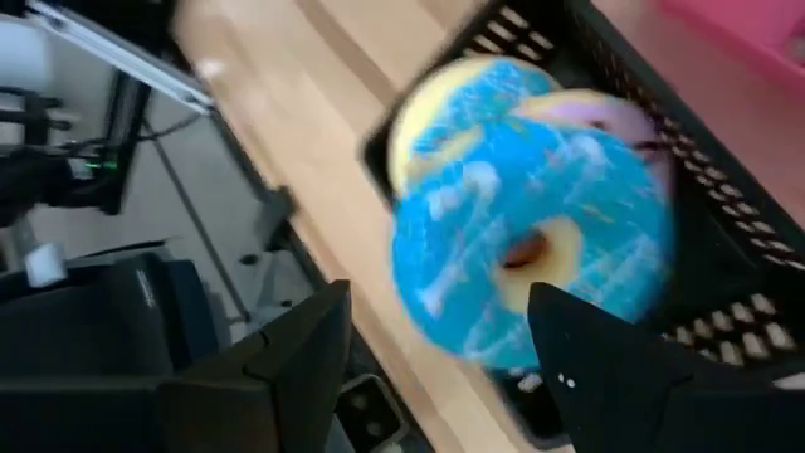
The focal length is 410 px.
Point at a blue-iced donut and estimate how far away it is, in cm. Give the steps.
Pixel: (541, 175)
Endpoints: (401, 297), (652, 178)
Apparent span = sqrt((652 - 401)^2 + (297 - 178)^2) = 278 px
Actual span: about 7.7 cm
Distance from the camera = focal length * actual span / apparent span = 410 * 7.7 / 278 = 11.4 cm
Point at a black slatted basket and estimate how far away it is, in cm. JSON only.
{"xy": [731, 310], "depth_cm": 15.3}
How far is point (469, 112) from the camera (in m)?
0.15
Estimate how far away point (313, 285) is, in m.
0.32
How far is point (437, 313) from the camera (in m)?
0.12
